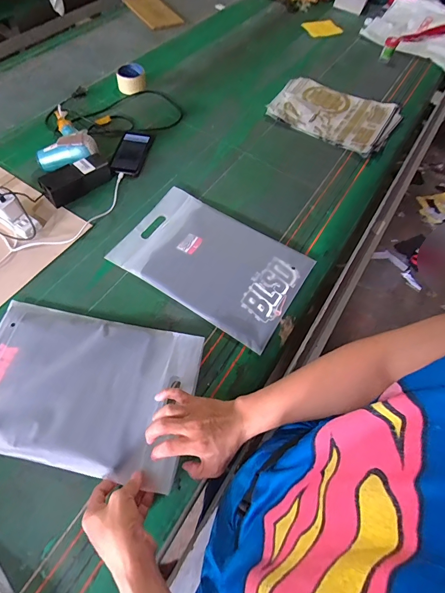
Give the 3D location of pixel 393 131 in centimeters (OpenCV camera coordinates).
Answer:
(47.5, -46.6, 97.7)

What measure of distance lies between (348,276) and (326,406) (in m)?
0.353

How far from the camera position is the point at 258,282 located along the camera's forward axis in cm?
69.6

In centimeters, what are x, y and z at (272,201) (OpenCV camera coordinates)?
(11.8, -22.7, 81.9)

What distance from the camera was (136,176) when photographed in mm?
822

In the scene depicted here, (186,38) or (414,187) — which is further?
(414,187)

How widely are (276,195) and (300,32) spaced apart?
0.877 meters

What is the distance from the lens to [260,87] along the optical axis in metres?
1.139

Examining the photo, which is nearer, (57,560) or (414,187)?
(57,560)

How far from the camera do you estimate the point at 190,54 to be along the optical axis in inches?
46.77

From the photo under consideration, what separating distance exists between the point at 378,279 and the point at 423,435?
162.1cm

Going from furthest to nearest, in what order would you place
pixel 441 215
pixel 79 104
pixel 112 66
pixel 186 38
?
pixel 441 215 > pixel 186 38 > pixel 112 66 > pixel 79 104

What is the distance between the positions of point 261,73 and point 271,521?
127.6 cm

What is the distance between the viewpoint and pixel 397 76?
1215mm

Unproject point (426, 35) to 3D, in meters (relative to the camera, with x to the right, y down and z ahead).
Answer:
(0.756, -0.974, 1.282)

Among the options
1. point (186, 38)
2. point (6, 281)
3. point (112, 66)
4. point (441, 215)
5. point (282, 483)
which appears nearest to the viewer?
point (282, 483)

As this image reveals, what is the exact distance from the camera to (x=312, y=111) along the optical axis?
0.998 metres

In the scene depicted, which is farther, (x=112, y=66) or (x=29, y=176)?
(x=112, y=66)

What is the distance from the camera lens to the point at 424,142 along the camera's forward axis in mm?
938

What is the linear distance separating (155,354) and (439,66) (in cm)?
141.9

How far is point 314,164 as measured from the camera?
879 mm

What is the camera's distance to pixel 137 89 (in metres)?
0.986

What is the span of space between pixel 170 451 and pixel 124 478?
0.093 m
